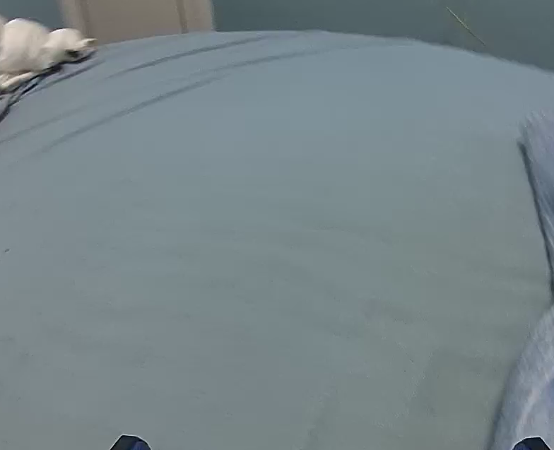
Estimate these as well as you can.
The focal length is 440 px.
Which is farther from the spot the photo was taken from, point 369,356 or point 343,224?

point 343,224

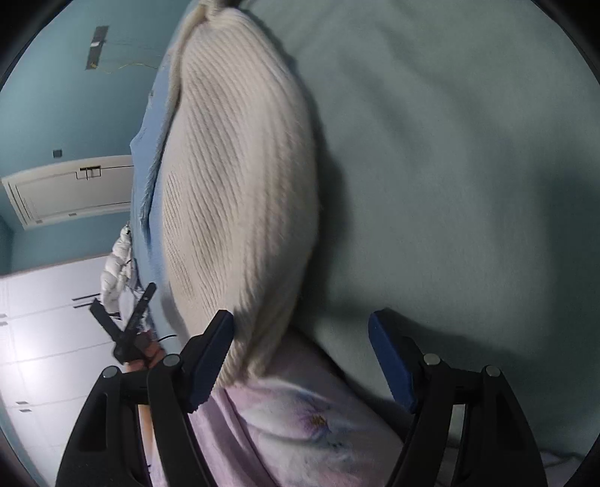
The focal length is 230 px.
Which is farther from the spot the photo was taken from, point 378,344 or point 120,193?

point 120,193

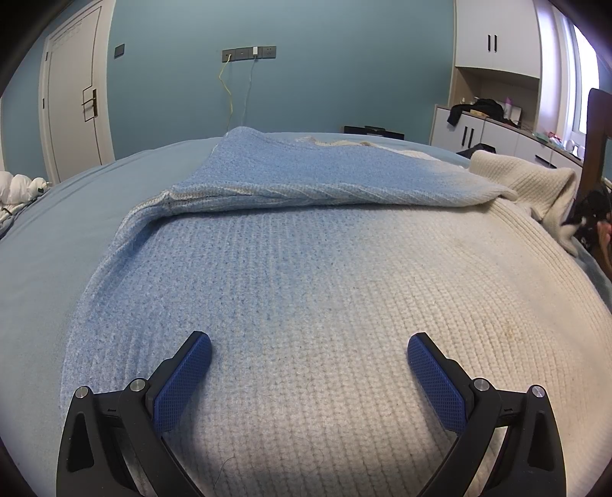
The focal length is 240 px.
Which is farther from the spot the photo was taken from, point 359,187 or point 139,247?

point 359,187

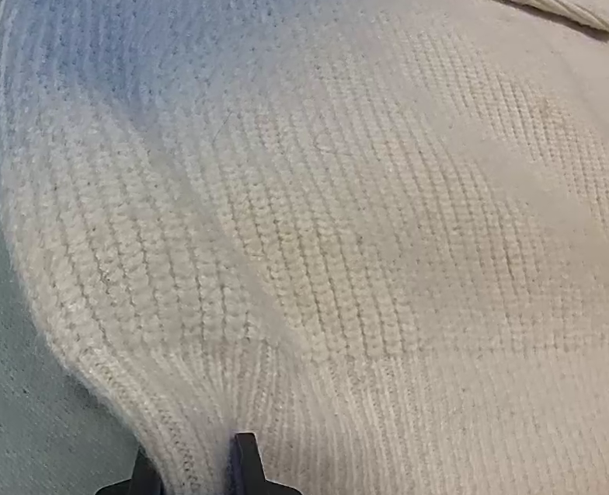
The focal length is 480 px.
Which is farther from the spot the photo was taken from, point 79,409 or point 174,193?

point 174,193

